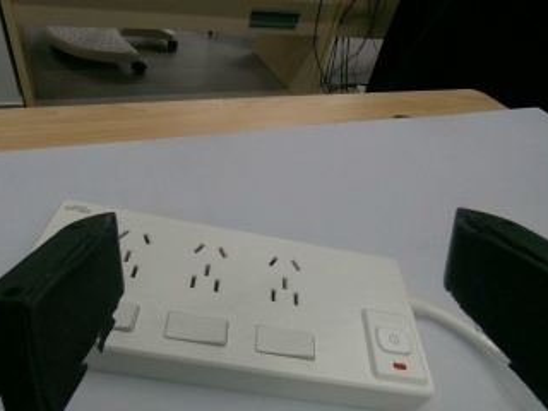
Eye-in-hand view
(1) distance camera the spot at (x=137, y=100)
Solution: ~148.4 cm
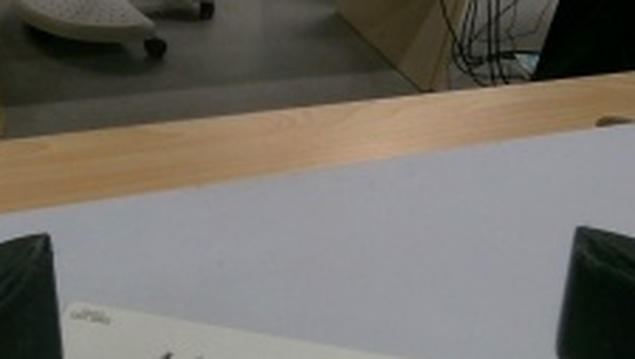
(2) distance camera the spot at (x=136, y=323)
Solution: ~21.7 cm
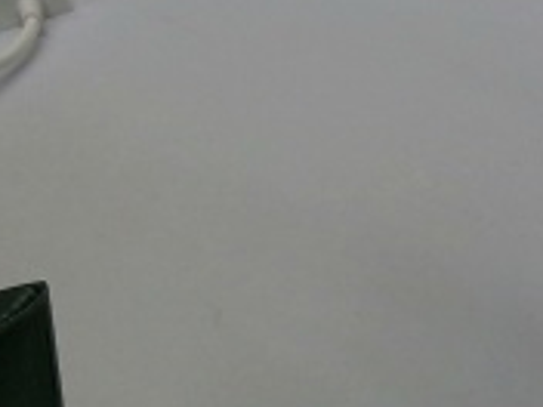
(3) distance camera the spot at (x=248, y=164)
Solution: ~25.0 cm
